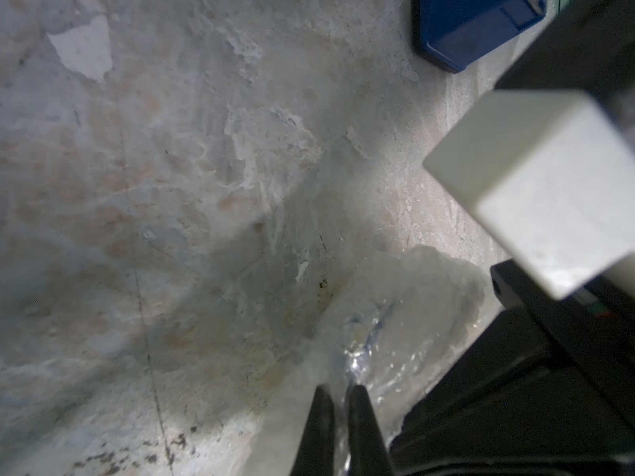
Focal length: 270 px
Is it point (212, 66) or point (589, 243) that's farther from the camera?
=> Measured from the camera, the farther of point (212, 66) and point (589, 243) is point (212, 66).
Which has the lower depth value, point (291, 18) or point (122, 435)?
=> For point (291, 18) versus point (122, 435), closer to the camera is point (122, 435).
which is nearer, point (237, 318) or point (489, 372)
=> When point (237, 318) and point (489, 372) are compared by distance to the camera, the closer is point (489, 372).
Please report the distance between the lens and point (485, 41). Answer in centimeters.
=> Point (485, 41) lies at roughly 18.1 centimeters from the camera.
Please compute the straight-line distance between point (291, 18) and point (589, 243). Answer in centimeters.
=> A string stretched from point (291, 18) to point (589, 243) would measure 15.1 centimeters.
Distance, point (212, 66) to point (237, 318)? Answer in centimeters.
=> In the real scene, point (212, 66) and point (237, 318) are separated by 10.3 centimeters, point to point.
